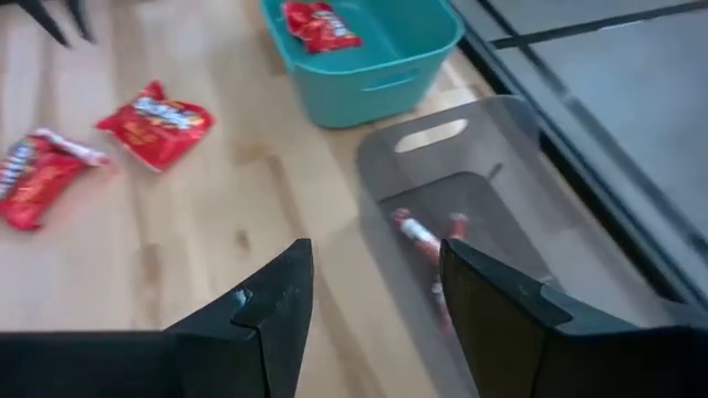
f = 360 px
[request] Please say distance from gripper finger tip until the grey bin at pixel column 487, row 188. [centimeters] Roughly is fine.
[reply] 23 cm
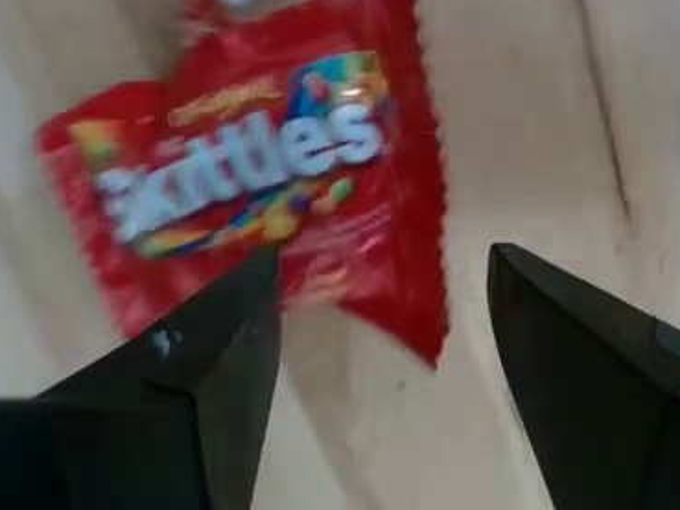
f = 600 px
[request] Please say distance from gripper finger tip until the red packet at pixel column 255, row 197. [centimeters] Roughly is fine.
[reply] 3 cm
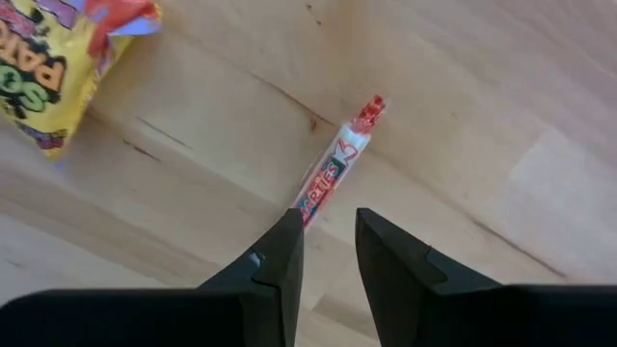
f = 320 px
[request] Please say distance from gripper finger tip until the thin pinkish candy stick at pixel column 335, row 165. [centimeters] Roughly is fine.
[reply] 3 cm
